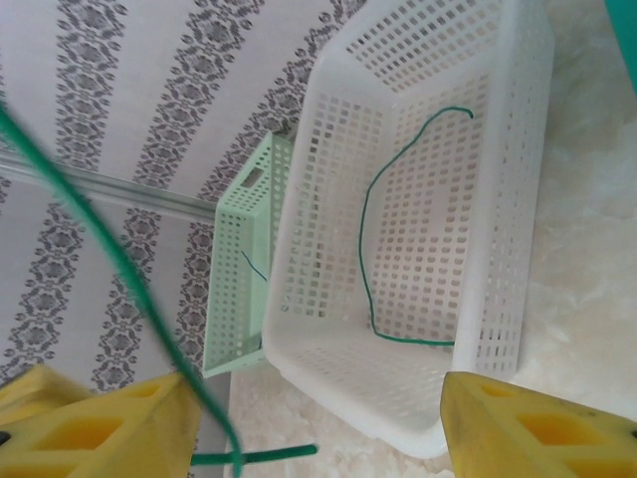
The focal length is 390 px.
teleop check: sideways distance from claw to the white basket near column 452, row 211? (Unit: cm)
Roughly 12.2 cm right.

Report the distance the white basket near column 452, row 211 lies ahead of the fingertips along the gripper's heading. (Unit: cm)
26.3 cm or so.

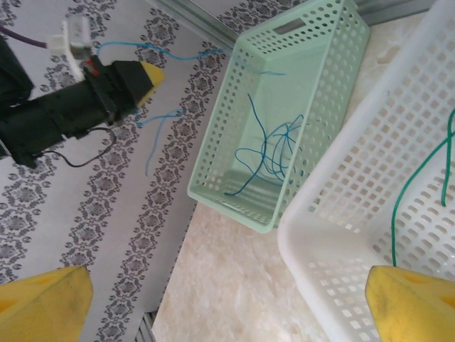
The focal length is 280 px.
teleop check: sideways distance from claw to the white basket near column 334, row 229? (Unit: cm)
Roughly 11.6 cm right.

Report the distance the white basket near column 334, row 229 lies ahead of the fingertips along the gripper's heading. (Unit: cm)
17.7 cm or so.

